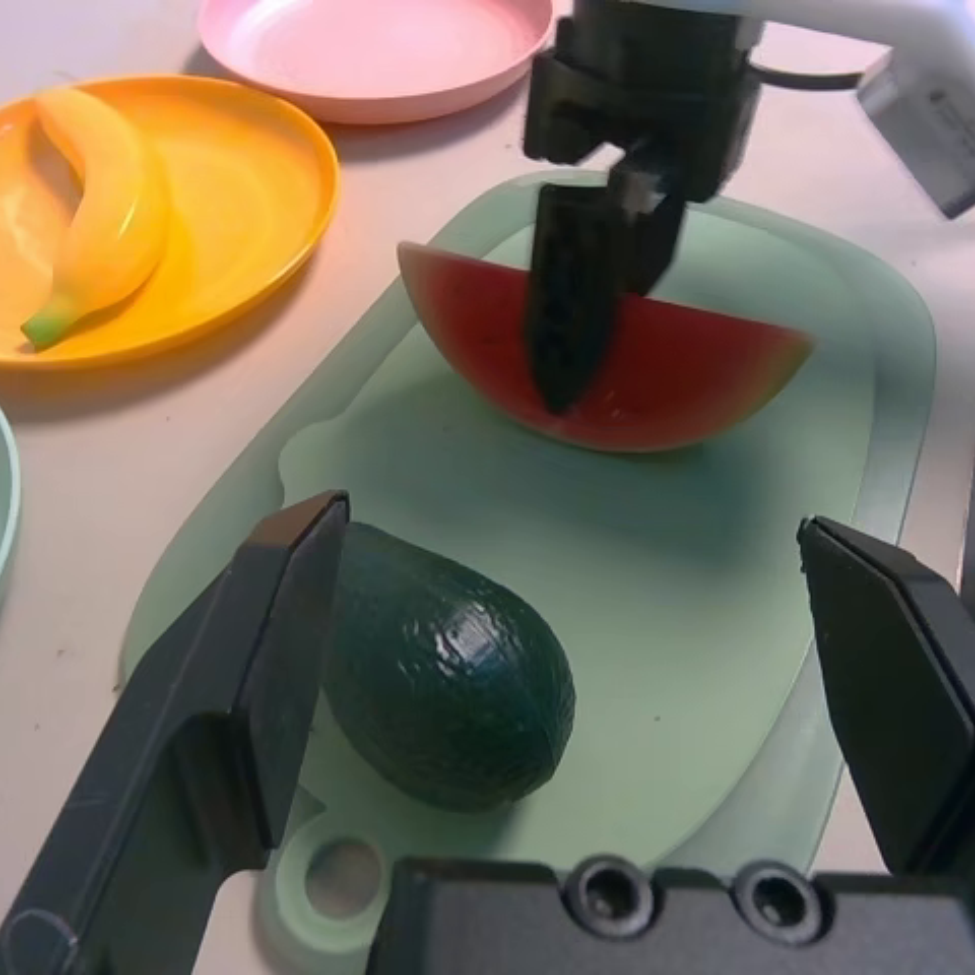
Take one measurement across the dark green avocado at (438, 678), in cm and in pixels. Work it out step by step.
Real size ~ 5.3 cm
Opposite edges: (394, 784), (483, 574)
Apparent size = sqrt((483 - 394)**2 + (784 - 574)**2) = 228 px
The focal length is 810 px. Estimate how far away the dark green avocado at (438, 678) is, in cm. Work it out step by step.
Depth = focal length * real size / apparent size = 810 * 5.3 / 228 = 18.8 cm
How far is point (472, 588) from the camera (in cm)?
19.0
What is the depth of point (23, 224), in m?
0.366
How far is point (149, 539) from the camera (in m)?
0.279
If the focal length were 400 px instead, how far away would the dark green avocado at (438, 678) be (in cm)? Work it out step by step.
Depth = focal length * real size / apparent size = 400 * 5.3 / 228 = 9.3 cm
